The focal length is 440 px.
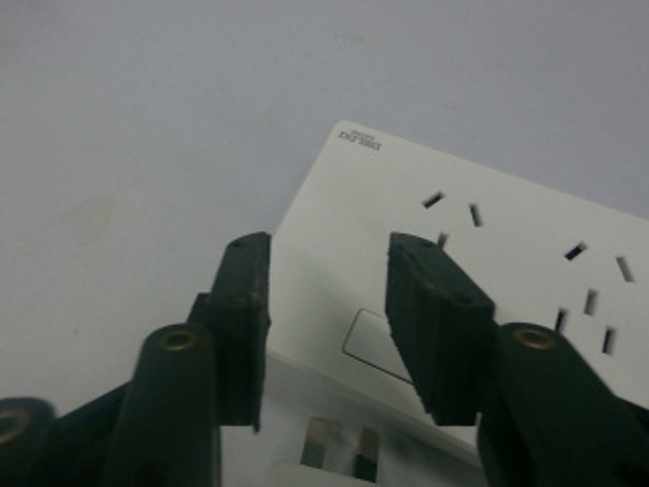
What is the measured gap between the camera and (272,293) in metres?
0.132

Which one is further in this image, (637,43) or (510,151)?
(637,43)

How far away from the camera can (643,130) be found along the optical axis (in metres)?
0.188

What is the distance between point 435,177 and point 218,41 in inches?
5.18

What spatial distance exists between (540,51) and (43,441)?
231 mm

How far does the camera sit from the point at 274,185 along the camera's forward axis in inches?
6.91

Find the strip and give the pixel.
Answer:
(510, 252)

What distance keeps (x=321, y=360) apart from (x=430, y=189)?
0.215 ft

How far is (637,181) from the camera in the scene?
7.01 inches

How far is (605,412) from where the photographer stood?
0.189 ft

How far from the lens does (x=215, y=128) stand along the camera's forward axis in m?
0.187

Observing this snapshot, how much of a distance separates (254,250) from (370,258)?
5.5 cm

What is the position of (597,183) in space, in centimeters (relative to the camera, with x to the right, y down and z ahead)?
(10.4, -2.3, 17.7)

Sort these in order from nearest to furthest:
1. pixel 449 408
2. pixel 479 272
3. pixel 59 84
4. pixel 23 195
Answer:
pixel 449 408, pixel 479 272, pixel 23 195, pixel 59 84

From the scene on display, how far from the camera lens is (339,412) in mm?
141

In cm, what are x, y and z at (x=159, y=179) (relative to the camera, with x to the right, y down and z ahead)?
(-6.8, -2.6, 17.7)

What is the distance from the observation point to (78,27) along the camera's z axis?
0.707 ft

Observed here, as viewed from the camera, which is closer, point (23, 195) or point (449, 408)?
point (449, 408)
